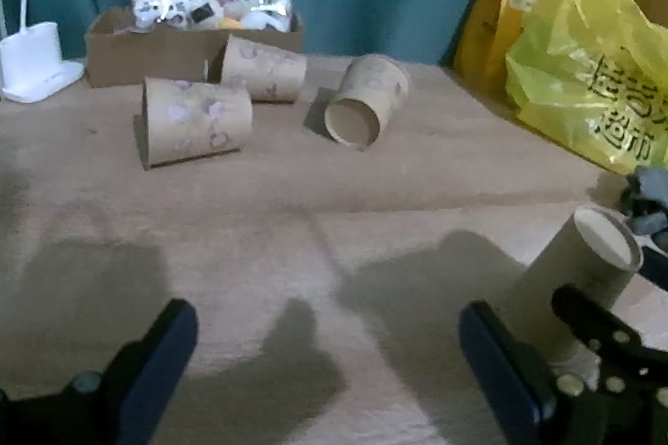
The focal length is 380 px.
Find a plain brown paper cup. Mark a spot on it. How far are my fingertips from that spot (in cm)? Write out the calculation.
Where the fingertips would meet: at (325, 308), depth: about 13.1 cm
Plain brown paper cup: at (373, 89), depth: about 32.4 cm
Ahead = object depth - fingertip depth = 32.4 - 13.1 = 19.3 cm
Right of the fingertips: about 4.3 cm
Down from the fingertips: about -14.0 cm
Distance = sqrt(ahead^2 + right^2 + down^2) = sqrt(19.3^2 + 4.3^2 + (-14.0)^2) = 24.2 cm
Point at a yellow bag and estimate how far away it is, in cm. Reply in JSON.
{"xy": [604, 80], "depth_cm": 38.3}
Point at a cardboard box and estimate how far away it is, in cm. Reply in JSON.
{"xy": [118, 58], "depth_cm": 35.9}
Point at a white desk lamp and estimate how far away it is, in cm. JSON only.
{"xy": [36, 72], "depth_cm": 35.1}
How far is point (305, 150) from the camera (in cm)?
33.2
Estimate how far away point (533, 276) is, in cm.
20.2
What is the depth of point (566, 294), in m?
0.15
